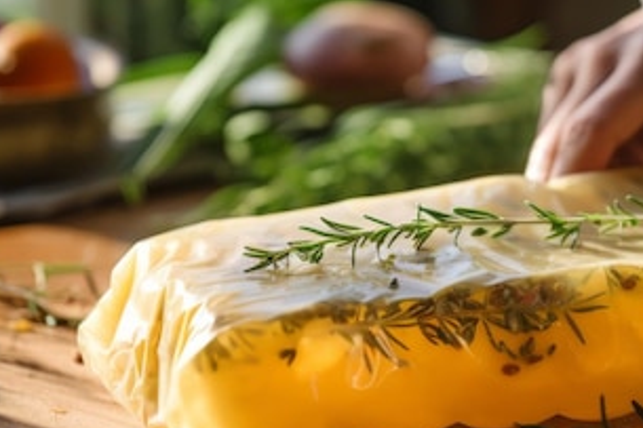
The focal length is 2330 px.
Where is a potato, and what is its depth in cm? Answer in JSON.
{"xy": [359, 51], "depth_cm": 133.3}
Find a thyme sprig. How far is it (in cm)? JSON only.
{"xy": [599, 222], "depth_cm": 92.4}
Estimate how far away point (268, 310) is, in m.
0.846
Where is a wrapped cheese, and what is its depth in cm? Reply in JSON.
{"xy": [521, 315], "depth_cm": 87.3}
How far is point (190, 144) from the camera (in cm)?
128.2
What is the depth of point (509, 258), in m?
0.894
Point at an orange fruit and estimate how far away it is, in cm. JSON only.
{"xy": [32, 57], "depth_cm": 122.5}
